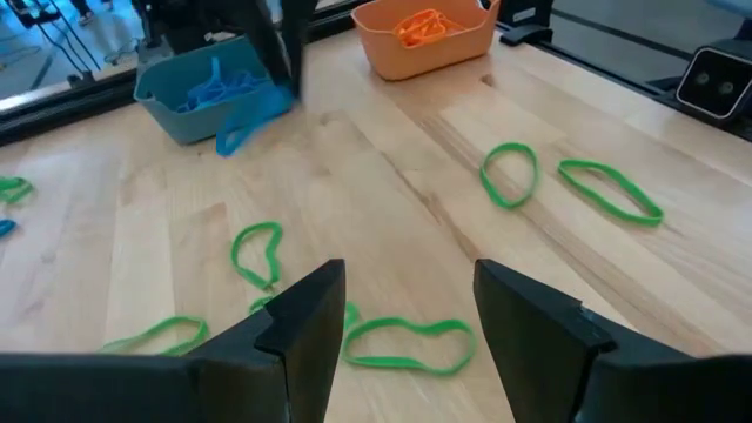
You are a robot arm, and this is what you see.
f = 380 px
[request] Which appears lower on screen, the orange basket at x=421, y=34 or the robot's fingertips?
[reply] the robot's fingertips
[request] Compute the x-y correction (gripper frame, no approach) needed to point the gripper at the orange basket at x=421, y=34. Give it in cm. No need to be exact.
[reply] right 3cm and up 10cm
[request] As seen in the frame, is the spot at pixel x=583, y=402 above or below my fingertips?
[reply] below
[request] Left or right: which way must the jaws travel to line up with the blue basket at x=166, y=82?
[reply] left
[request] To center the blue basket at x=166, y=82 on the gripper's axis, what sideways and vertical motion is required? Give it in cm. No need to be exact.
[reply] left 25cm and up 5cm
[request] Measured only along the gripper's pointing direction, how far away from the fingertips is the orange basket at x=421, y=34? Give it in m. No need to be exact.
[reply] about 0.36m
